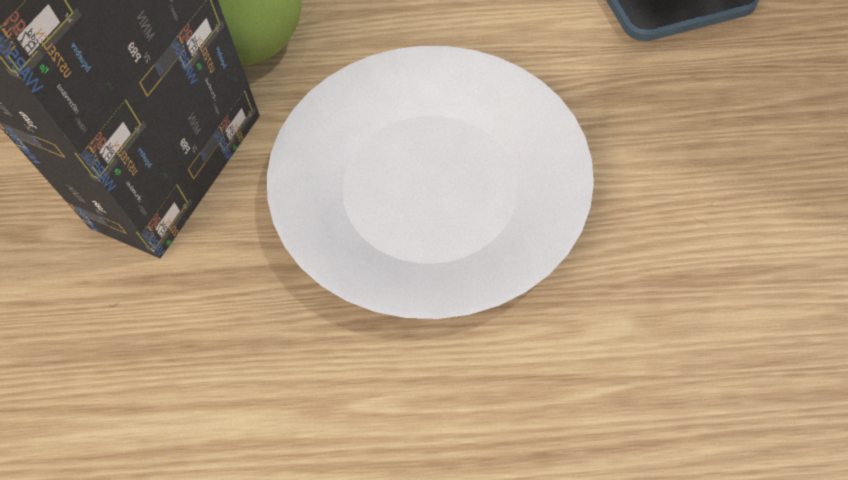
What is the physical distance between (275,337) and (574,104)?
0.19 m

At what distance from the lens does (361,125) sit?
1.166ft

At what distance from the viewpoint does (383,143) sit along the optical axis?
35.4cm

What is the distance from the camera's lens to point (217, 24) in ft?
1.01

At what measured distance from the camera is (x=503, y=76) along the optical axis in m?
0.36

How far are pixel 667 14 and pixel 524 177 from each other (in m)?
0.13

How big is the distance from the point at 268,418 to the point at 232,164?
129 millimetres

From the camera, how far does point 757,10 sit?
39.4cm

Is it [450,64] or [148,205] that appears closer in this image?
[148,205]

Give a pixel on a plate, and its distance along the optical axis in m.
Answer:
(430, 182), 0.342 m

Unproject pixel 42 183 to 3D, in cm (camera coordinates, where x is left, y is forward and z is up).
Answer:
(18.7, 35.3, 2.8)

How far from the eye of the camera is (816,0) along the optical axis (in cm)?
39.6

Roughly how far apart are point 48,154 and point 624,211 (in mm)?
245

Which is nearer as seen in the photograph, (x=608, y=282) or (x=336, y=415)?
(x=336, y=415)

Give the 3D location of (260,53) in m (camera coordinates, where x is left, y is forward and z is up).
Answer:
(0.082, 0.360, 0.093)

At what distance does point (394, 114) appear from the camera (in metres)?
0.36

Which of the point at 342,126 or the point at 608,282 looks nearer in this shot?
the point at 608,282

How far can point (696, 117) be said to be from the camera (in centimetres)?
36.1
